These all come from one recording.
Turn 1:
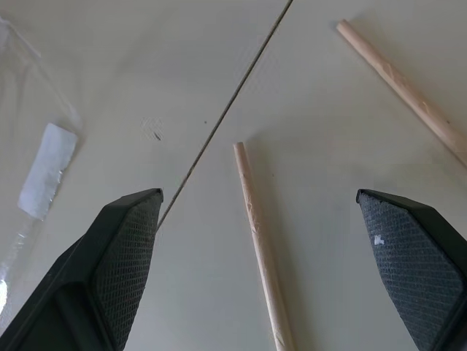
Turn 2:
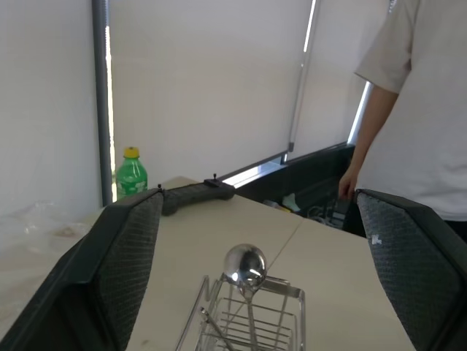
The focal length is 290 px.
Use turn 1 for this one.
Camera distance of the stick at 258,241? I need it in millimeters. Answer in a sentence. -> Seen from the camera, the stick at 258,241 lies at a depth of 121 mm.
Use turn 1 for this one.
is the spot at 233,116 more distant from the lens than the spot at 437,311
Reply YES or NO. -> YES
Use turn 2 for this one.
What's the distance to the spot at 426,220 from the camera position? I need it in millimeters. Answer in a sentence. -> The distance from the camera to the spot at 426,220 is 71 mm.
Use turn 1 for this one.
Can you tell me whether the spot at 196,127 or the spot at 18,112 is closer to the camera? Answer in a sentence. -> In the depth comparison of the spot at 196,127 and the spot at 18,112, the closer one is the spot at 196,127.
